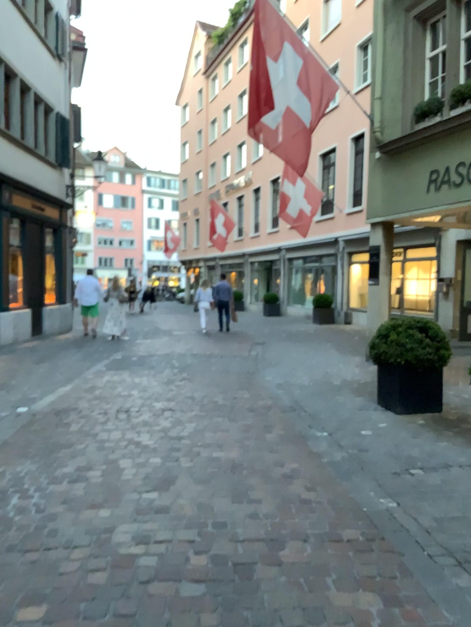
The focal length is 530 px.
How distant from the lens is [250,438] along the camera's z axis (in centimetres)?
441

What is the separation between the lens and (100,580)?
2264 mm

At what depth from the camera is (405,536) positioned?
9.27 feet

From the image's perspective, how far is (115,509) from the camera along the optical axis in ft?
9.73

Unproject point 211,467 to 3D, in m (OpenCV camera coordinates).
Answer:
(-0.16, 1.12, 3.67)

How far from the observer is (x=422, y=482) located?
3.59 meters

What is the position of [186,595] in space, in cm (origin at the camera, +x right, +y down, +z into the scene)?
(-20, 120, 219)

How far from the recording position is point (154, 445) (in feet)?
13.5

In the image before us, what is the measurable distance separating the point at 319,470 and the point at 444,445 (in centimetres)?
128

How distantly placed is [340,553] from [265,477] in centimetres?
101

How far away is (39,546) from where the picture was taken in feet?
8.38

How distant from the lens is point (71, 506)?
9.84 ft

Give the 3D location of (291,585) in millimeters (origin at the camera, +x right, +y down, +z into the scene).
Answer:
(249, 1212, 2289)

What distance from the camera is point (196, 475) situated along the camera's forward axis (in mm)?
3521
